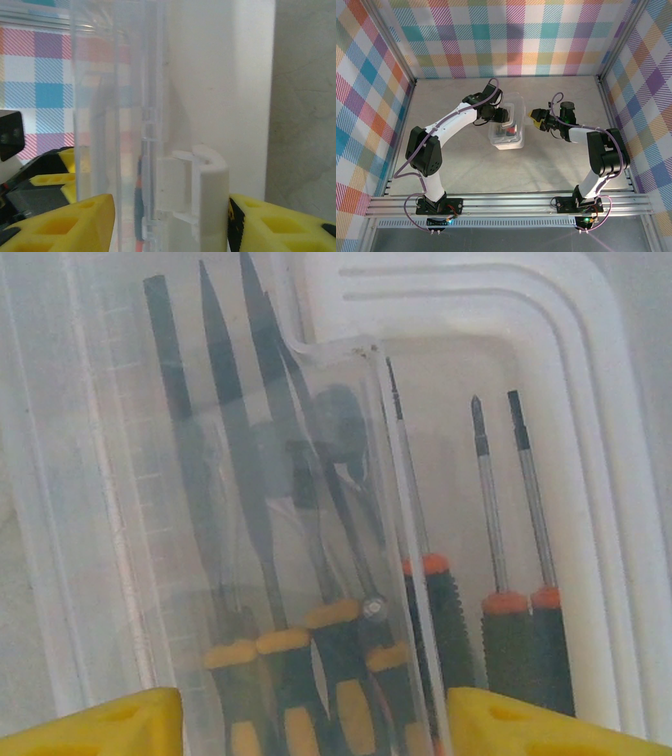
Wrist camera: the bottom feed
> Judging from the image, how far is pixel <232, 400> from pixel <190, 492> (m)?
0.044 m
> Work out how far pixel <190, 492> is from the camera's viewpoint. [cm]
21.4 cm
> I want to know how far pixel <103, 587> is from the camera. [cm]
20.3 cm
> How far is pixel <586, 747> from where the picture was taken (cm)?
7.1 cm
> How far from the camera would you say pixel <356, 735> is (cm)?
16.9 cm
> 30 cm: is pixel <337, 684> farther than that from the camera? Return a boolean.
false
